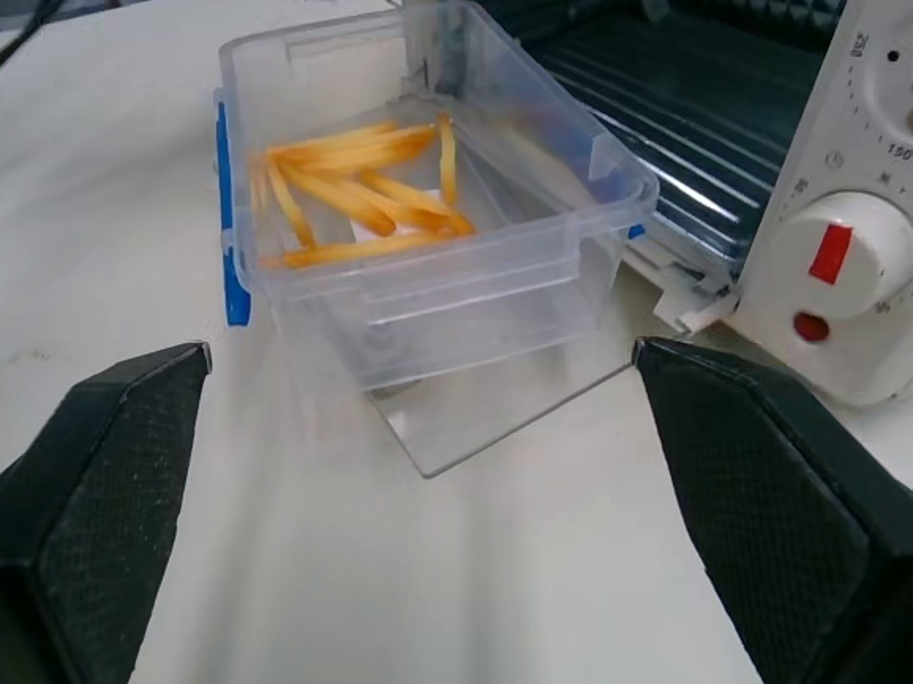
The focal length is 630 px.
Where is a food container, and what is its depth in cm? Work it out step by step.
Location: (409, 316)
Endpoints: (235, 229), (633, 158)
Apparent size = sqrt((633 - 235)^2 + (229 - 158)^2) = 404 px
Actual size ≈ 14.1 cm
Distance from the camera = focal length * actual size / apparent size = 630 * 14.1 / 404 = 22.0 cm
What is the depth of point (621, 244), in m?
0.219
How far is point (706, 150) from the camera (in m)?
0.317
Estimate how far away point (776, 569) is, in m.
0.067
